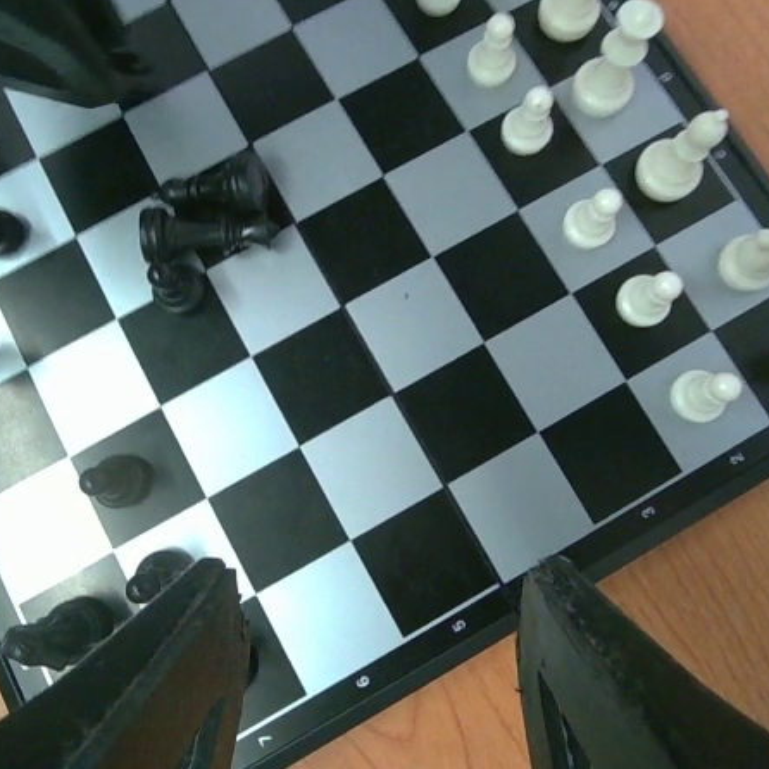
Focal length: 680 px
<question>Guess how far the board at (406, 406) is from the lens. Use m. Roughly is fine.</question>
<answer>Estimated at 0.21 meters.</answer>
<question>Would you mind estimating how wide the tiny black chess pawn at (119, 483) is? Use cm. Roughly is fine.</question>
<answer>My estimate is 2 centimeters.</answer>
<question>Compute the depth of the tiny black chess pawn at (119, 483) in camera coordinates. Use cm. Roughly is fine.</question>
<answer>19 centimeters, roughly.</answer>
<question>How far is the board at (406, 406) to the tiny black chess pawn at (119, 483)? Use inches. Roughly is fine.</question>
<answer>They're about 3 inches apart.</answer>
